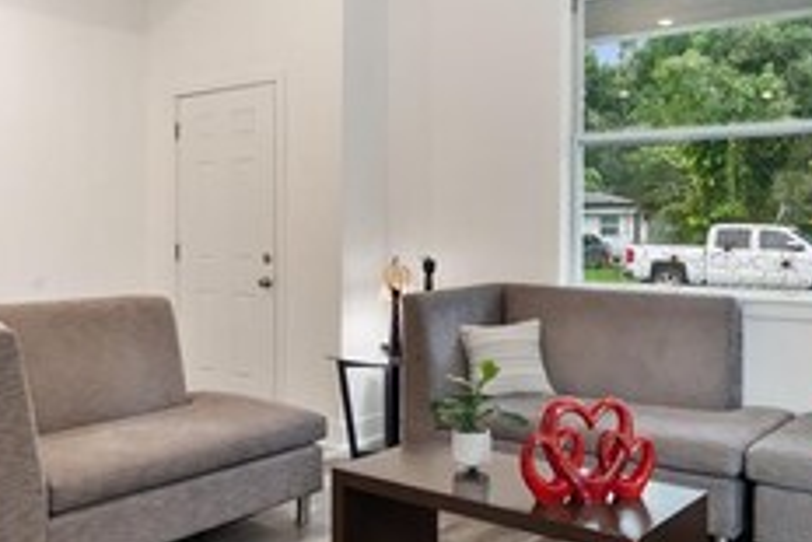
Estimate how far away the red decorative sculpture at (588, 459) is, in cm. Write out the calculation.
Opposite edges: (520, 454), (655, 454)
True span ≈ 34.8 cm
Span in the image = 655 - 520 = 135 px
Focal length ≈ 920 px
Depth = focal length × true span / span in the image = 920 × 34.8 / 135 = 237.2 cm
